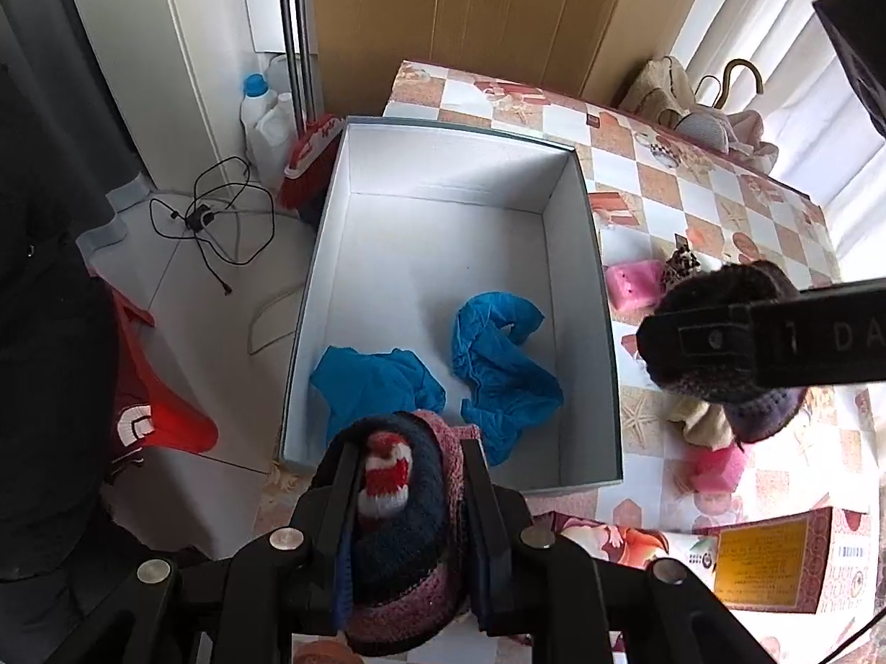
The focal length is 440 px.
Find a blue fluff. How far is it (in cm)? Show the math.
Pixel: (518, 396)
Edges: (484, 294), (519, 436)
Size in pixels = sqrt((519 - 484)**2 + (436 - 294)**2) = 146 px
Physical size ~ 11.2 cm
Distance = focal length * physical size / size in pixels = 440 * 11.2 / 146 = 33.8 cm
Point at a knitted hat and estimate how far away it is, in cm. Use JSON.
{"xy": [402, 558], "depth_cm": 7.6}
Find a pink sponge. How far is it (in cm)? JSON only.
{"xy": [634, 285], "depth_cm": 38.3}
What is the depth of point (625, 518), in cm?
31.4
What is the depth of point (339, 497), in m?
0.085
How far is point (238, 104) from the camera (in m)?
0.958
